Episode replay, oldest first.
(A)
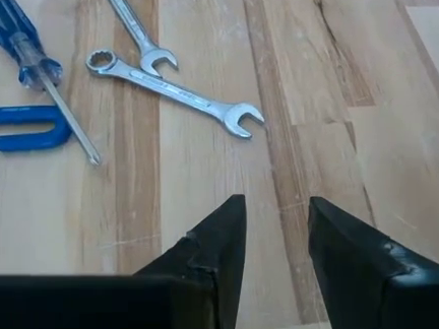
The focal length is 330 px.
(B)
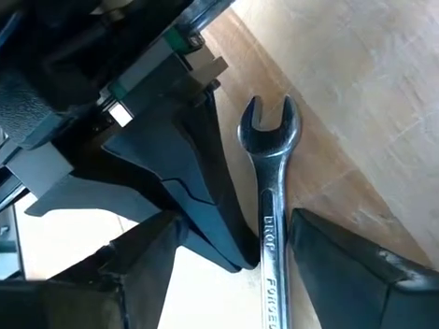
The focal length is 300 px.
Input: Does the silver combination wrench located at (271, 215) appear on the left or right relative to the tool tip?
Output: Right!
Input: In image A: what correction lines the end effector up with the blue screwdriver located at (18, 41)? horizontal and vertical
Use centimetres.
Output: Move 16.4 centimetres left and 5.0 centimetres up.
